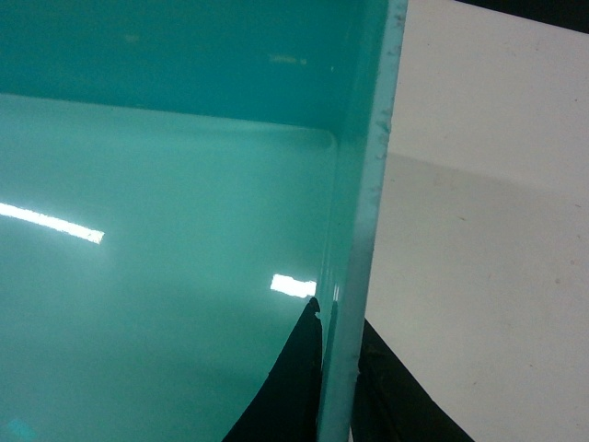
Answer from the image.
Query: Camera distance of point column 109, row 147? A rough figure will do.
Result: 18 cm from the camera.
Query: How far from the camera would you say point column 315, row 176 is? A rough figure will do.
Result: 16 cm, roughly.
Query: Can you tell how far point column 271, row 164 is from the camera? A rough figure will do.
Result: Looks like 17 cm.
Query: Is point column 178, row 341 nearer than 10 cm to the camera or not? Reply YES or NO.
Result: NO
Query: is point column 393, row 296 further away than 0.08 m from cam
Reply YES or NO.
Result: YES
